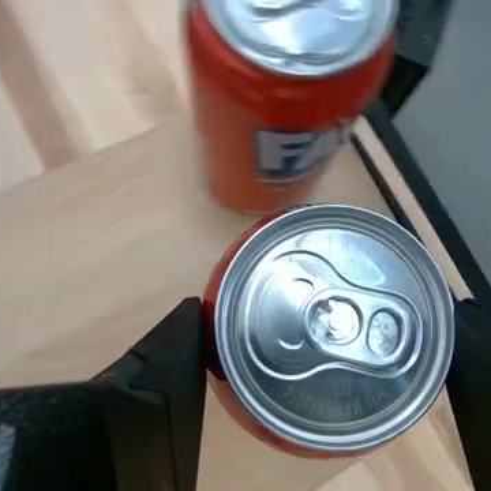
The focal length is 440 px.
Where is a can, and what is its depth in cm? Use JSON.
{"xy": [289, 56], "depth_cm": 11.2}
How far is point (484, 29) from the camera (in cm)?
140.0
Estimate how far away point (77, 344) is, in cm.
19.7
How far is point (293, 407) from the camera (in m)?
0.089
